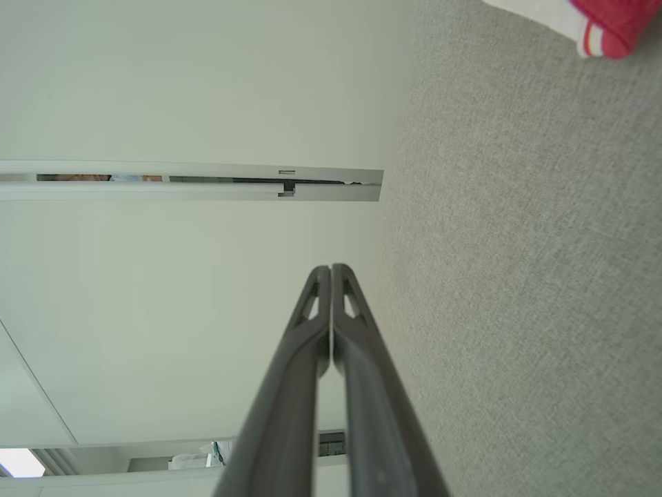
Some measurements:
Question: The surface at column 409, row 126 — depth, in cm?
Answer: 34.5 centimeters

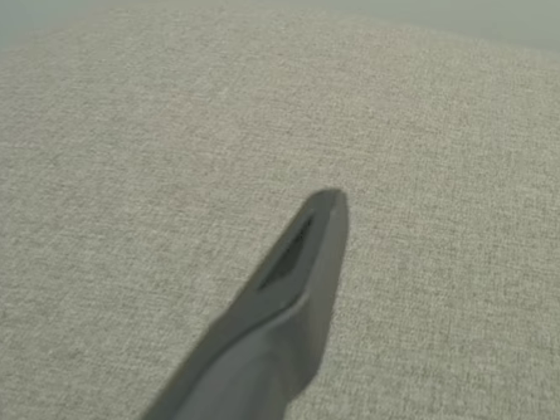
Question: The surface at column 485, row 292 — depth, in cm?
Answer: 21.3 centimeters

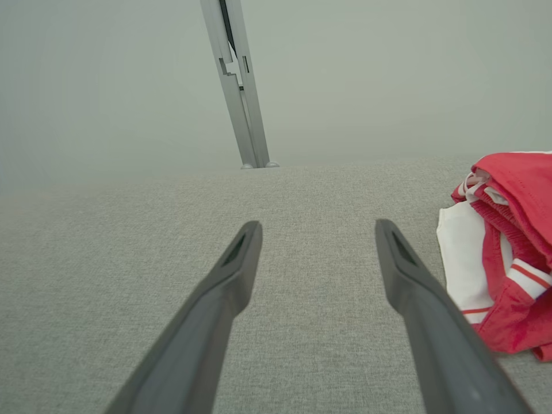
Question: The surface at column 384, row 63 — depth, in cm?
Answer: 60.7 centimeters

